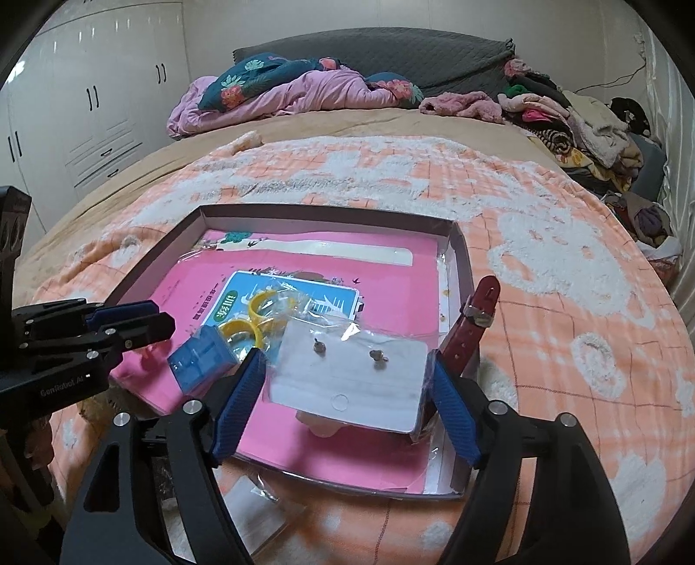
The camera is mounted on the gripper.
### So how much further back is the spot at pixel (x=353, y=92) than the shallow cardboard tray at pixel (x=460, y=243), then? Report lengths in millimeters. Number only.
873

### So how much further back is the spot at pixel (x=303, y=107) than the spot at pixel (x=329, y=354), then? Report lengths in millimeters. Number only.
1037

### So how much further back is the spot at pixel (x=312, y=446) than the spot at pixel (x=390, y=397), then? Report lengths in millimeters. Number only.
36

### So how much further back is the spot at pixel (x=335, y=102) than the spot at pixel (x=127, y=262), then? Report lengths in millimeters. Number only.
832

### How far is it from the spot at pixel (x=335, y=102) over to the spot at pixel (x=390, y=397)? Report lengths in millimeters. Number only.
1407

